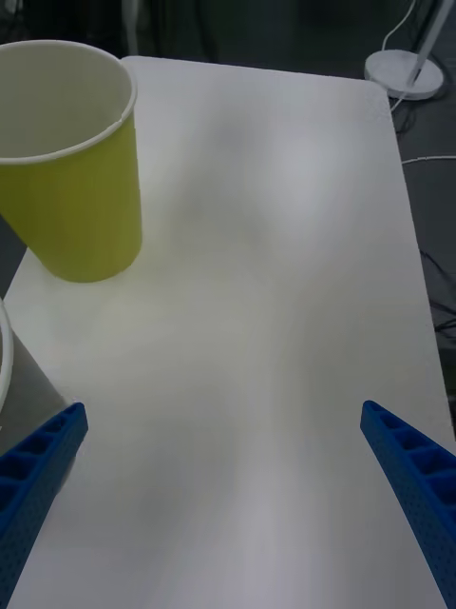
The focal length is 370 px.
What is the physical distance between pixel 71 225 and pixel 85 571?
0.356 m

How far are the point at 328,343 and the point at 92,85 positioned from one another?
0.439 metres

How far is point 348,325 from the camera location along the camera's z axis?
0.518m

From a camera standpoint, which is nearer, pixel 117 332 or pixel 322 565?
pixel 322 565

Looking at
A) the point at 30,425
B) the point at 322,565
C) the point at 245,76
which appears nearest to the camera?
the point at 30,425

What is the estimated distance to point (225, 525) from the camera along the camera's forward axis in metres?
0.389

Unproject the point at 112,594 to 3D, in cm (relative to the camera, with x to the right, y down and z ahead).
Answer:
(-10.9, 27.6, 35.5)

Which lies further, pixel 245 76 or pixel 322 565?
pixel 245 76

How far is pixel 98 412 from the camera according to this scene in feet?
1.445

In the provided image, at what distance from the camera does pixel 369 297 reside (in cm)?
54.4

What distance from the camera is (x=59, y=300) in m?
0.515

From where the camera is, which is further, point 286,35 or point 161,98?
point 286,35

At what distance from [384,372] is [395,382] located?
1.8cm

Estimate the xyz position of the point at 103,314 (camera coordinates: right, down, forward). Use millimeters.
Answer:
(-168, 11, 507)

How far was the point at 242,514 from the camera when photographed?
0.395 m

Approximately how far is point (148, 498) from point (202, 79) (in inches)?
32.06

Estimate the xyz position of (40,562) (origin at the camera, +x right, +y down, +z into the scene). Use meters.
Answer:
(-0.183, 0.252, 0.364)

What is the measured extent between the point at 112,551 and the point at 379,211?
61.3 centimetres

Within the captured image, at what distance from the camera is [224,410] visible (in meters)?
0.449

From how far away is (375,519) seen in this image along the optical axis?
0.398m

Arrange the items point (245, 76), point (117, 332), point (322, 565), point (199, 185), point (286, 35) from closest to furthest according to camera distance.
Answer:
point (322, 565)
point (117, 332)
point (199, 185)
point (245, 76)
point (286, 35)

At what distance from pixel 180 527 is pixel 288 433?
0.509 ft

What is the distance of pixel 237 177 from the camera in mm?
658
